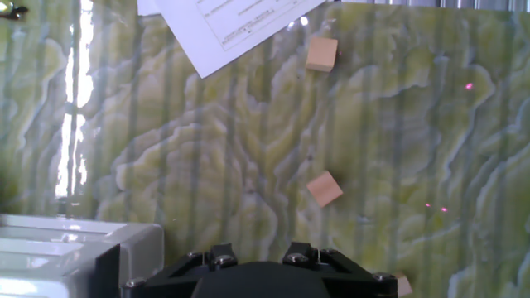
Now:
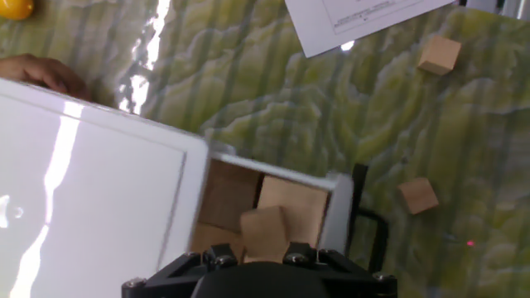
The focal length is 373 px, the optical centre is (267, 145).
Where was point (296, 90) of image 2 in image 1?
[198, 111]
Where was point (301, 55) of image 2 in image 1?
[196, 77]
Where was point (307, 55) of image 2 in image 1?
[202, 76]
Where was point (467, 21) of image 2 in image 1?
[344, 15]
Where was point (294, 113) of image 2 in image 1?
[201, 133]
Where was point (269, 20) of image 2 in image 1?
[159, 48]
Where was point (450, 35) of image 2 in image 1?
[330, 31]
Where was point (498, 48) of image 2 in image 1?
[376, 35]
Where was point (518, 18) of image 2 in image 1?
[391, 3]
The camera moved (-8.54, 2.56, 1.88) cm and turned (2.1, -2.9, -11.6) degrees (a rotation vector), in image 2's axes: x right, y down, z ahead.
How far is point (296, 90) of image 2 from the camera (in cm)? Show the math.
In image 1: (198, 111)
Lens distortion: small
Without the rotation = (198, 111) rotated by (-2.1, 2.9, 11.6) degrees = (224, 114)
Parallax in x = 224 - 296 = -72 px
Pixels from centre = 224 - 267 = -43 px
Depth = (focal length * move right - pixels from centre * move ahead) / parallax = (373 * (-8.54) - (-43) * 1.88) / (-72) = (-3185.42 - (-80.84)) / (-72) = -3104.58 / (-72) = 43.1 cm
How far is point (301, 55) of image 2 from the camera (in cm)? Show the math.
In image 1: (196, 77)
Lens distortion: small
Without the rotation = (196, 77) rotated by (-2.1, 2.9, 11.6) degrees = (229, 81)
Parallax in x = 229 - 301 = -72 px
Pixels from centre = 229 - 267 = -38 px
Depth = (focal length * move right - pixels from centre * move ahead) / parallax = (373 * (-8.54) - (-38) * 1.88) / (-72) = (-3185.42 - (-71.44)) / (-72) = -3113.98 / (-72) = 43.2 cm
